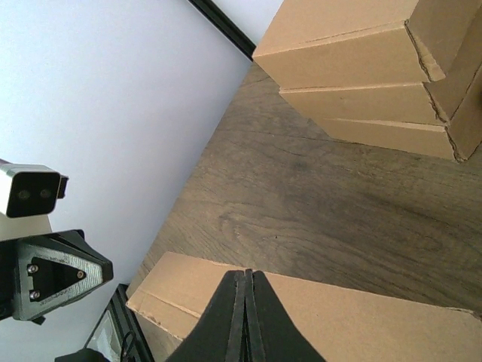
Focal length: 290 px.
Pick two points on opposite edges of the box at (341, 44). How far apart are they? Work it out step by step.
Physical size ≈ 19.2 cm
Endpoints: (259, 44), (460, 44)
Size in the image = 460 - 259 = 201 px
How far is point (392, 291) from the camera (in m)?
0.301
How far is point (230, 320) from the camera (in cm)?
6.4
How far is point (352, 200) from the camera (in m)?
0.382
